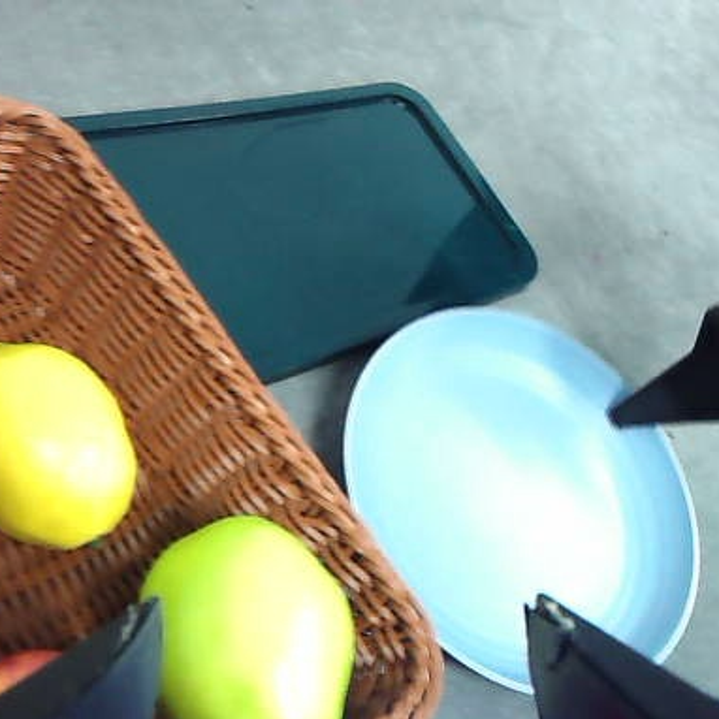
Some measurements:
Query: If a tape measure were stretched from the green fruit at 253,644 to the lemon at 40,445, which way would it unroll in the image, left or right?
Result: left
Query: Measuring in pixels up from the bottom edge of the photo, is the green fruit at 253,644 at a lesser height than the lemon at 40,445?
Result: yes
Query: To bring the lemon at 40,445 and the gripper together by moving only the lemon at 40,445, which way should it go in the camera view: right or left?
Result: right
